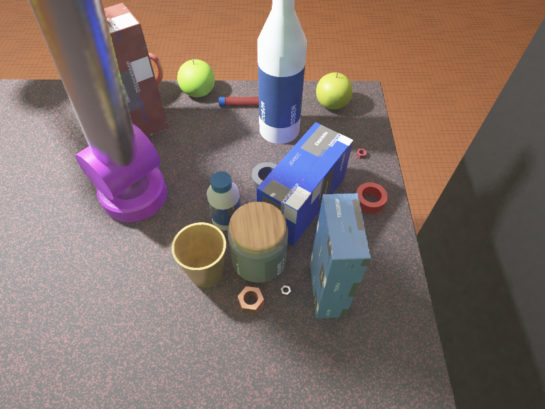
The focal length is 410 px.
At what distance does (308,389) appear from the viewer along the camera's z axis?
20.53 inches

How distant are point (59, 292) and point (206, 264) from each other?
21.3 centimetres

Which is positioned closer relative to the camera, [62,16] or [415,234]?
[62,16]

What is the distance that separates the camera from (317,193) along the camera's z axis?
60.5cm

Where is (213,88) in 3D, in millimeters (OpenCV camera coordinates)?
(-121, -238, 847)

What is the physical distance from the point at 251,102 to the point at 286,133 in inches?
4.54

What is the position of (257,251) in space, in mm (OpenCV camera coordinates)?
(-19, 61, 527)

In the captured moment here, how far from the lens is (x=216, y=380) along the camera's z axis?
0.53 meters

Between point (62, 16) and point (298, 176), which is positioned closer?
point (62, 16)

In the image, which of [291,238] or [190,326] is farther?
[291,238]

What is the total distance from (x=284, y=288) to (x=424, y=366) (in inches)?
8.29

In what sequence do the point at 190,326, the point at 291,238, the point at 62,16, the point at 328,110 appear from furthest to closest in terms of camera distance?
the point at 328,110
the point at 291,238
the point at 190,326
the point at 62,16

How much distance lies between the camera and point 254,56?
1988mm

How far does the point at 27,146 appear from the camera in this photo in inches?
29.62

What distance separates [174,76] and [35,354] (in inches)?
61.98

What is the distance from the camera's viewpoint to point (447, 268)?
117.0 cm

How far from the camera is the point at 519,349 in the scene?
83.6 cm

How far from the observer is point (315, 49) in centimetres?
202.6

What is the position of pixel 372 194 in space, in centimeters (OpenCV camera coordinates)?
(16.9, -1.7, 69.7)

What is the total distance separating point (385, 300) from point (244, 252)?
0.22 meters

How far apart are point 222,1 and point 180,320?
212.7 centimetres

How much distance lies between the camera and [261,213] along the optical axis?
55.2cm

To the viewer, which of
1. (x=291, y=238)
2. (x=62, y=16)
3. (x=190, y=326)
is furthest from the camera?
(x=291, y=238)
